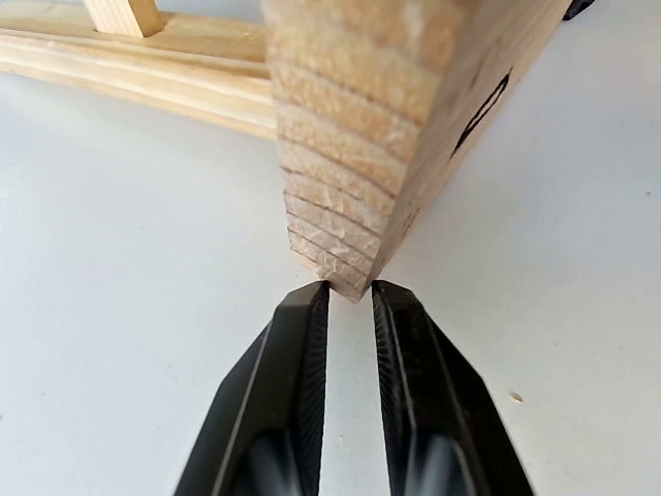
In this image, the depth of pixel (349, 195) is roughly 6.4 centimeters.
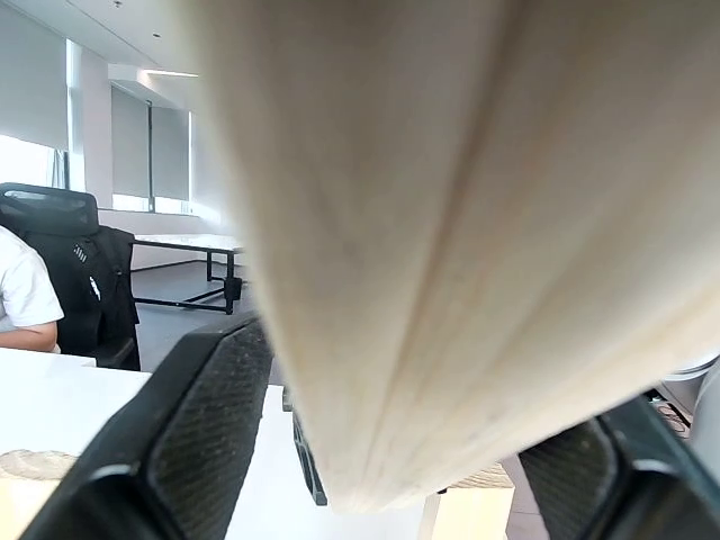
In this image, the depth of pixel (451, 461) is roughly 7.3 centimeters.
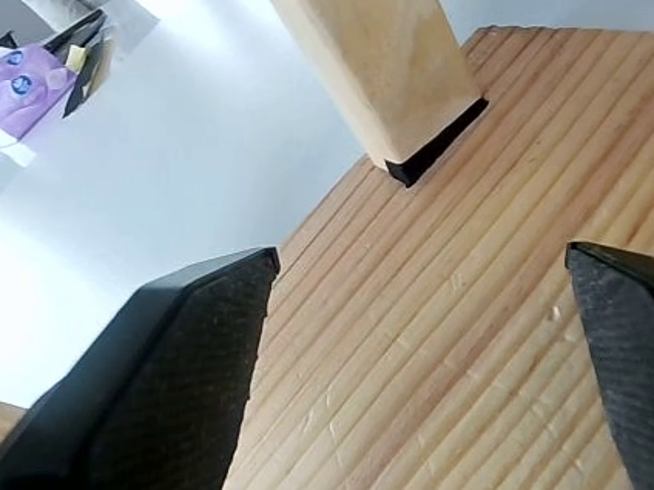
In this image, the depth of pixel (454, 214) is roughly 14.7 centimeters.
